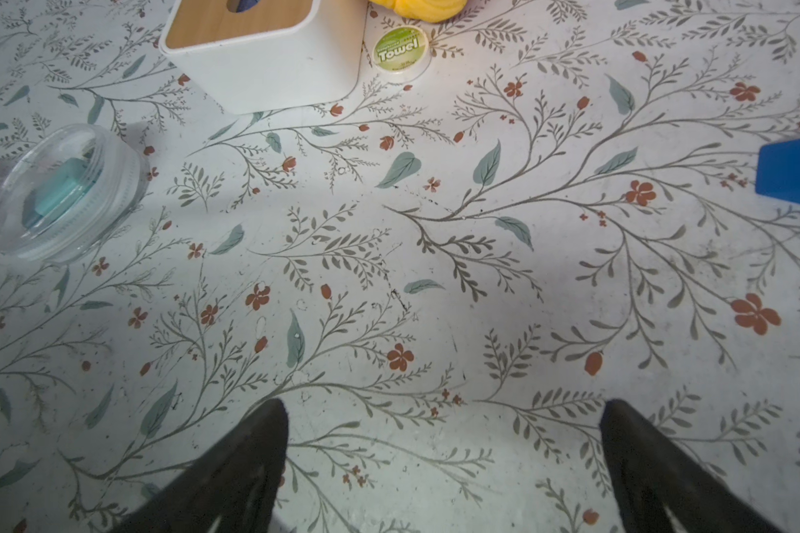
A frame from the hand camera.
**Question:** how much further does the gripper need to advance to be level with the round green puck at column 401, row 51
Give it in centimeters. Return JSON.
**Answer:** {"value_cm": 22.3}

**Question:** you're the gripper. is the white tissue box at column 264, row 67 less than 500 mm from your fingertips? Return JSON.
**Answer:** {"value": true}

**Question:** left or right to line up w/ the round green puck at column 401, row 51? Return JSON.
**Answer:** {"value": "left"}

